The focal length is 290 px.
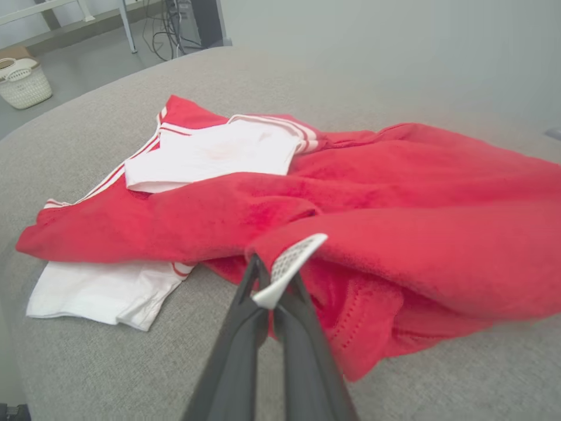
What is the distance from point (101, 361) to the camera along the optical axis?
16.6cm

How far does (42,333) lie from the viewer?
7.32 inches

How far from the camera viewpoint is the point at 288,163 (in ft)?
0.70

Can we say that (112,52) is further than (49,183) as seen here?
Yes

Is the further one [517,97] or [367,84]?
[517,97]

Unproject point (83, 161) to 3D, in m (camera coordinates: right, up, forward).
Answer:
(-0.216, 0.054, 0.309)

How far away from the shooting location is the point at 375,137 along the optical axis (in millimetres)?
249

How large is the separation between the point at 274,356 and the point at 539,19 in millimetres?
638

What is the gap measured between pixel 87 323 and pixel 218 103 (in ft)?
0.92

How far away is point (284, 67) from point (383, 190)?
335 mm

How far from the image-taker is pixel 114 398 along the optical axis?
15.2cm

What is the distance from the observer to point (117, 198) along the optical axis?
205 millimetres

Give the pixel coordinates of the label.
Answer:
[288, 264]

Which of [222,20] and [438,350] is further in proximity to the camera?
[222,20]

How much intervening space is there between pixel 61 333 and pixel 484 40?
0.73 m

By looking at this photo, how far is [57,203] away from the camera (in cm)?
26.5

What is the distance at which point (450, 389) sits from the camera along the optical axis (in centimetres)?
13.5

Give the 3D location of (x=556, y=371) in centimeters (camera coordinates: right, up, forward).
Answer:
(13.7, -7.9, 13.6)
